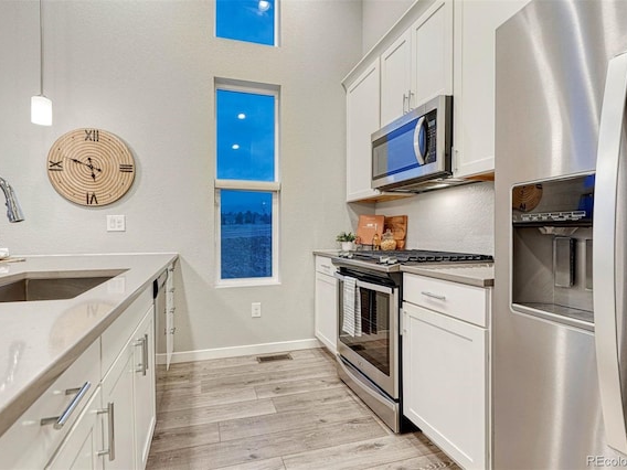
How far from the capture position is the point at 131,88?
2750mm

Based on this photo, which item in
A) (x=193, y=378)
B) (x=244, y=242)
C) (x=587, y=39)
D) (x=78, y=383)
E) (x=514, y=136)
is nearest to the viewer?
(x=78, y=383)

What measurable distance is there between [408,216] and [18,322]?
263 centimetres

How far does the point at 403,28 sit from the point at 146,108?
6.68ft

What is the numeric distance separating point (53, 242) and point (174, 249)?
0.87 meters

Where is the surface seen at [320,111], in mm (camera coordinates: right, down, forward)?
(65, -1152, 3259)

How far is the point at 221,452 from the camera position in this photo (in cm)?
172

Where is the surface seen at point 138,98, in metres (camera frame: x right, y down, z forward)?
(-1.41, -1.10, 2.76)

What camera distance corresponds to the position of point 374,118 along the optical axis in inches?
109

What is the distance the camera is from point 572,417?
1.00 m

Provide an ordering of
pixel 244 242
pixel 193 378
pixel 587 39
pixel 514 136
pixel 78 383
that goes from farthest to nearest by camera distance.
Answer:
pixel 244 242
pixel 193 378
pixel 514 136
pixel 587 39
pixel 78 383

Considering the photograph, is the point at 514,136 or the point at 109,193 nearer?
the point at 514,136

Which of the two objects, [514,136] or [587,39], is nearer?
[587,39]

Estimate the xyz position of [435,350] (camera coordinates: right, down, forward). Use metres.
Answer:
(0.56, 0.53, 1.63)

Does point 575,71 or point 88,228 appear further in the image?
point 88,228

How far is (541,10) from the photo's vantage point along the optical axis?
109cm

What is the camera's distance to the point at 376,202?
3361 mm

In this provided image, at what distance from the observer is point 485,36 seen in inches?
66.6

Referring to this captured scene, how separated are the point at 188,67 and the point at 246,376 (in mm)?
2546

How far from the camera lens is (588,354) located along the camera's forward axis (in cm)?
96

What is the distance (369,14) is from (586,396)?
346 cm

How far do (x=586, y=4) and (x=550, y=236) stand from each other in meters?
0.66

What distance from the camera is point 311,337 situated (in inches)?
128
